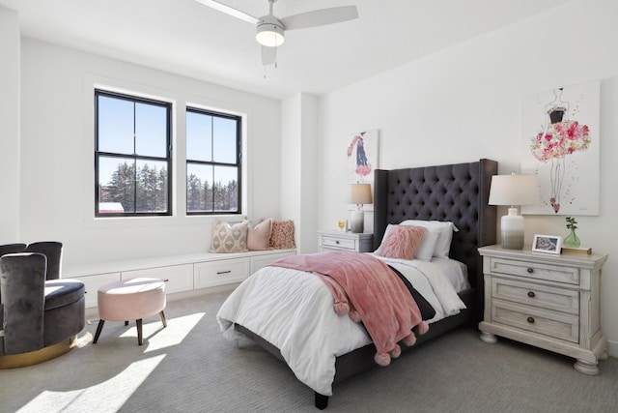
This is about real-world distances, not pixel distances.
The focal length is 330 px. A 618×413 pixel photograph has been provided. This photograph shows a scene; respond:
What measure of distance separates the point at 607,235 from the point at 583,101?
1.06 m

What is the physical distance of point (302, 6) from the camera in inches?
107

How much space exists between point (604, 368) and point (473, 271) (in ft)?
3.60

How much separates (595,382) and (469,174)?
1801 millimetres

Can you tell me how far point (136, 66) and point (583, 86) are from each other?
451cm

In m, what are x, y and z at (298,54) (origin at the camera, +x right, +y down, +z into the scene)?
(-0.11, -1.66, 3.63)

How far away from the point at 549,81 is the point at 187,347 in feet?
12.1

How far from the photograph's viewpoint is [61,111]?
3529 millimetres

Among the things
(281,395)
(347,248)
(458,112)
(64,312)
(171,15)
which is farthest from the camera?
(347,248)

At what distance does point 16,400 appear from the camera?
74.6 inches

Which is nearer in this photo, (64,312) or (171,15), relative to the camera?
(64,312)

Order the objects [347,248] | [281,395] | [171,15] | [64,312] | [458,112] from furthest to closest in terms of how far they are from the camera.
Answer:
1. [347,248]
2. [458,112]
3. [171,15]
4. [64,312]
5. [281,395]

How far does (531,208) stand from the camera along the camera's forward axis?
2859 millimetres

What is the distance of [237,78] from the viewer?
437cm

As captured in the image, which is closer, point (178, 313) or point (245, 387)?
point (245, 387)

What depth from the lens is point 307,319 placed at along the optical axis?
198 cm

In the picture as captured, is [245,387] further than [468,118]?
No

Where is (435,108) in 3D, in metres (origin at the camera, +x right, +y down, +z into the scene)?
(1.38, -1.07, 3.63)

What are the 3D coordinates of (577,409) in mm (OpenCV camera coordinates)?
(1492, 1125, 1838)

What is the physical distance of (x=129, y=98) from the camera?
409 centimetres

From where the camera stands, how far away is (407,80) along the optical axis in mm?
3889

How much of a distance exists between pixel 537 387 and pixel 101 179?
4501mm

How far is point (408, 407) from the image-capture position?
185 cm
